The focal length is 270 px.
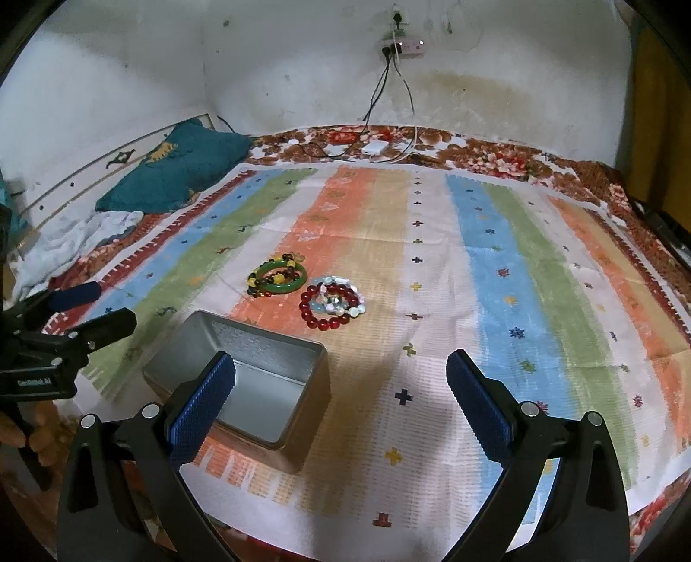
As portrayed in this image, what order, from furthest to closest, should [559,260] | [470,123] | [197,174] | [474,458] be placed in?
1. [470,123]
2. [197,174]
3. [559,260]
4. [474,458]

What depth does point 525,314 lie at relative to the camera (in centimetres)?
29.5

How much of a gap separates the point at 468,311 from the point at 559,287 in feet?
0.649

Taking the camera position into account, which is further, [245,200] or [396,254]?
[245,200]

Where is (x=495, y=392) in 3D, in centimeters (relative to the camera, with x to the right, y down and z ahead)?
(5.0, 3.6, 7.3)

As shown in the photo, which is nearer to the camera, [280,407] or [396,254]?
[280,407]

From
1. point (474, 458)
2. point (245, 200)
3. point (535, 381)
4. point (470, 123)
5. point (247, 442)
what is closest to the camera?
point (247, 442)

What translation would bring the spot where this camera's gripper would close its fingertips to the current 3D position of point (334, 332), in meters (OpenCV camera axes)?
(-0.013, 0.019, 0.171)

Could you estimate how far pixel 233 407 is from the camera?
0.736 feet

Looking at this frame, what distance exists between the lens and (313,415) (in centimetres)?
18.6

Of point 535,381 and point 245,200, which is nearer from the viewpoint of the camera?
point 535,381

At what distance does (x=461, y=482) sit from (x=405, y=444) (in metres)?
0.061

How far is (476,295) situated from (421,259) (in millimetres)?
107

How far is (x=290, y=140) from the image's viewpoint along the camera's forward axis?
101.6 centimetres

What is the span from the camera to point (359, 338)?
290 millimetres

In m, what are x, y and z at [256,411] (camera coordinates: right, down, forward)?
(-0.083, 0.121, 0.221)

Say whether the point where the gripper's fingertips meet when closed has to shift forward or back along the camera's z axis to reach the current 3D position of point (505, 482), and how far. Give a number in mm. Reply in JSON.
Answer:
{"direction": "back", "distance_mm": 89}

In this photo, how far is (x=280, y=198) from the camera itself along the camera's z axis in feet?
2.014

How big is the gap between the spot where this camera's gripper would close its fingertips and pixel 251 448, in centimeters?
10.7

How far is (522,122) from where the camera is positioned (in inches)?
30.38

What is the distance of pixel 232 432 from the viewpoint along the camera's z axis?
143 mm

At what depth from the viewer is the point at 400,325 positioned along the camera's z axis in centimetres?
29.8

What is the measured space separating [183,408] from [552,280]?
1.584 ft

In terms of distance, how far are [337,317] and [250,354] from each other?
113 mm

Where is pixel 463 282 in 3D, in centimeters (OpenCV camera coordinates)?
(16.7, -0.1, 34.7)

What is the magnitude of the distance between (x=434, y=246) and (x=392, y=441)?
320 mm

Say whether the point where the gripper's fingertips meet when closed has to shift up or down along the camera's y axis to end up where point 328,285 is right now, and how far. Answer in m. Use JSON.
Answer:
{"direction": "up", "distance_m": 0.034}
